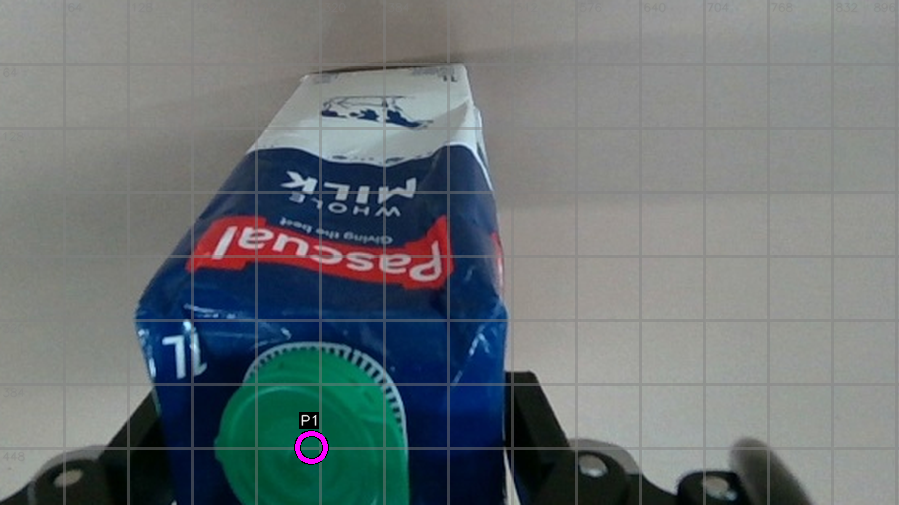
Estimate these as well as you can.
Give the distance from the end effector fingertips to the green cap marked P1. 6.5 centimetres
